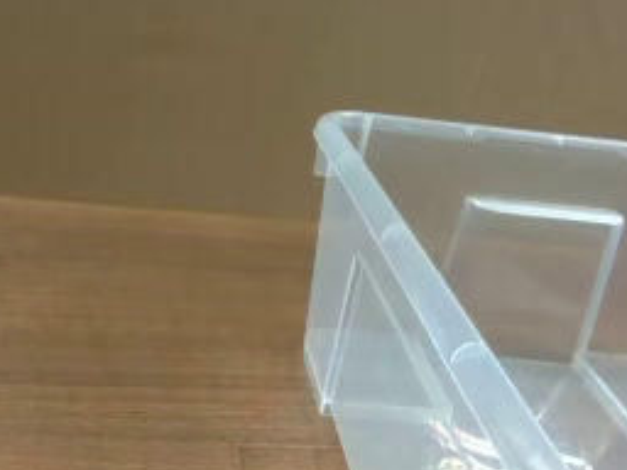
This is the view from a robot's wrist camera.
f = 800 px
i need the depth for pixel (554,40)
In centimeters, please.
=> Somewhere near 62.8 cm.
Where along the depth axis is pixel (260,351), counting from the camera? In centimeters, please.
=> It's 46.3 cm away.
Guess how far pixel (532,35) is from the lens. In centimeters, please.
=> The depth is 62.3 cm.
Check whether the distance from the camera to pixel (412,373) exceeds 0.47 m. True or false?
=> false
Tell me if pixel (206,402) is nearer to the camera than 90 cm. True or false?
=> true
